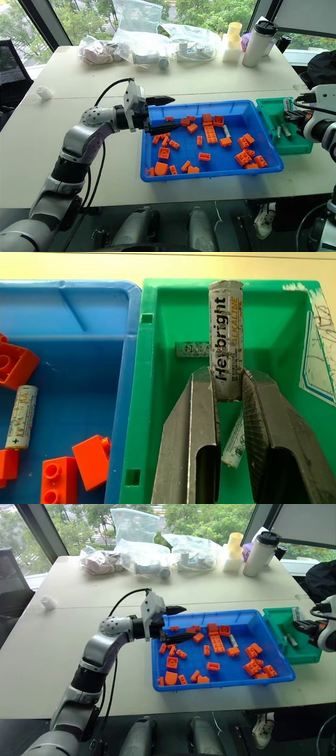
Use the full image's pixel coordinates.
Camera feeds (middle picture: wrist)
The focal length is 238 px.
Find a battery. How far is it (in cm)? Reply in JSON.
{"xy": [226, 348], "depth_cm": 9.4}
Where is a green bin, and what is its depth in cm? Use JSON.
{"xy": [282, 336], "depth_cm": 19.3}
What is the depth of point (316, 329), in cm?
14.8
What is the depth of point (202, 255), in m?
0.277
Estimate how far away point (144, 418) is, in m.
0.119
